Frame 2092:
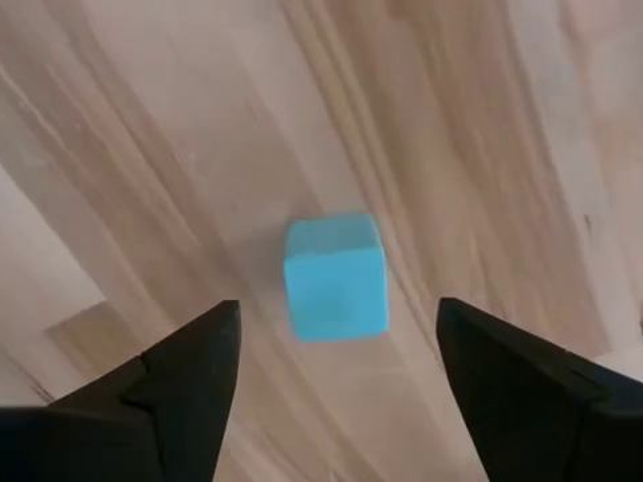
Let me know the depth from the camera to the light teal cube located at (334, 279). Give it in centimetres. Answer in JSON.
{"value_cm": 12.8}
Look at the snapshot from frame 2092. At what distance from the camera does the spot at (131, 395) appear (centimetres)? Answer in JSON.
{"value_cm": 6.1}
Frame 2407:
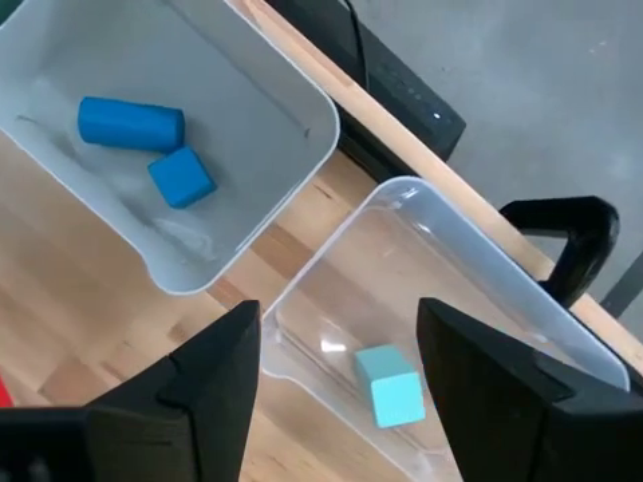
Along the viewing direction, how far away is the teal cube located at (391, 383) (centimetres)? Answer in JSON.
{"value_cm": 26.4}
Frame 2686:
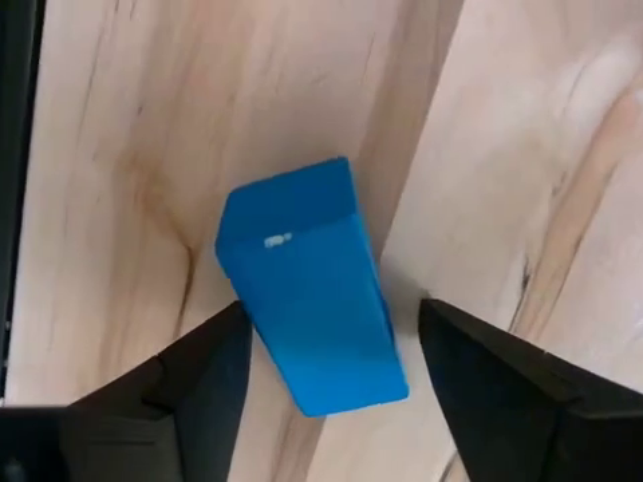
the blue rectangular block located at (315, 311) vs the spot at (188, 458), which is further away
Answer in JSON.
{"value": "blue rectangular block located at (315, 311)"}
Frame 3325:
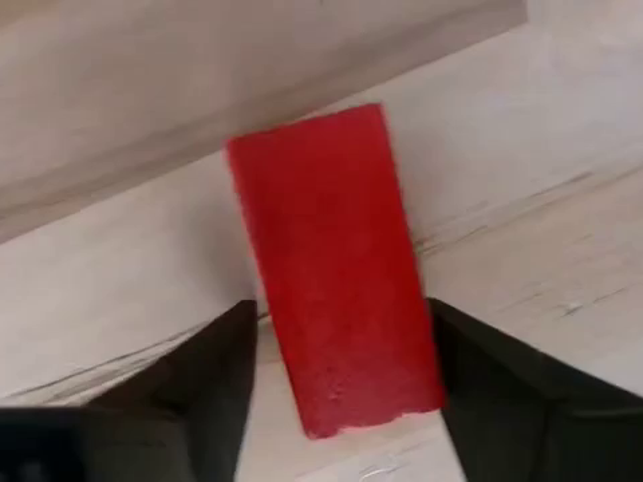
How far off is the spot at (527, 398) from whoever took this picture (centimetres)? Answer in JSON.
{"value_cm": 6.4}
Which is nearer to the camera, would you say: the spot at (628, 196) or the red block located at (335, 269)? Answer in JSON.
{"value": "red block located at (335, 269)"}
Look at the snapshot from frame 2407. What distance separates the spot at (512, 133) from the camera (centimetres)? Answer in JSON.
{"value_cm": 120.4}
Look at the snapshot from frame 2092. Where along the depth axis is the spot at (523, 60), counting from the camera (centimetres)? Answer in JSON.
{"value_cm": 13.9}
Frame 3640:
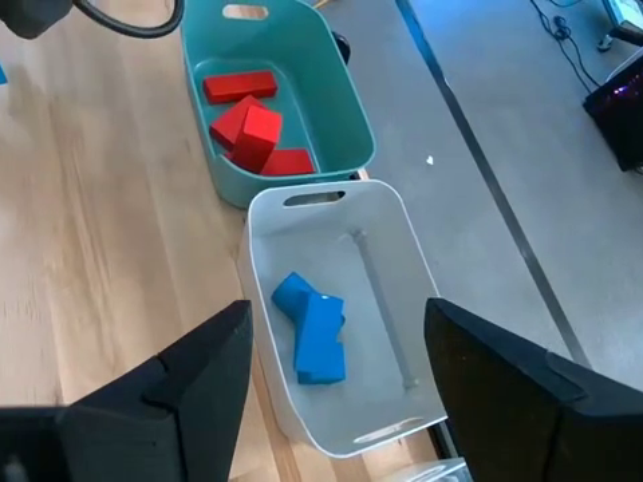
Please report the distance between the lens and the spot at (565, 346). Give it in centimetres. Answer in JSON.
{"value_cm": 168.5}
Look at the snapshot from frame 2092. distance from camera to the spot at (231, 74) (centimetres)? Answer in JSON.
{"value_cm": 13.6}
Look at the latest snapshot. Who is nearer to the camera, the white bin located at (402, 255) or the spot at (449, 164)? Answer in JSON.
{"value": "white bin located at (402, 255)"}
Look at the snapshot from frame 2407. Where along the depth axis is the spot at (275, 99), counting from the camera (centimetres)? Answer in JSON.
{"value_cm": 30.2}
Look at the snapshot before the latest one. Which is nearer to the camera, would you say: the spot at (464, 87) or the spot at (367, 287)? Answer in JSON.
{"value": "spot at (367, 287)"}
